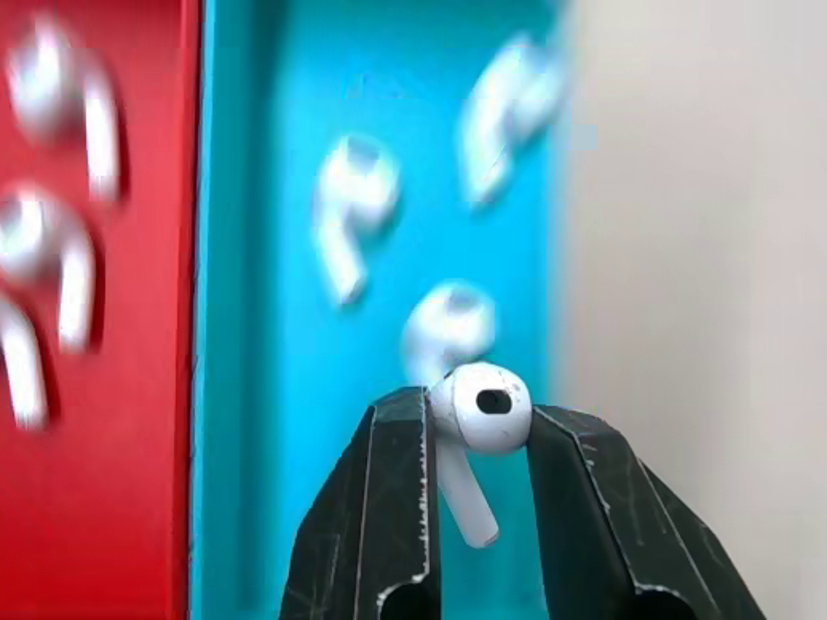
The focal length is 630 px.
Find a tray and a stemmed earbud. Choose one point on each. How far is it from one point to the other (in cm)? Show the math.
Tray: at (63, 523), depth ≈ 14.0 cm
Stemmed earbud: at (58, 85), depth ≈ 13.7 cm
Difference in the image plane ≈ 9.7 cm
Depth difference = 14.0 − 13.7 = 0.3 cm
Distance = √(difference in the image plane² + depth difference²) = √(9.7² + 0.3²) = 9.7 cm
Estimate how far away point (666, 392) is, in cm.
15.6
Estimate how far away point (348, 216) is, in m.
0.147
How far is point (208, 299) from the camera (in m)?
0.119
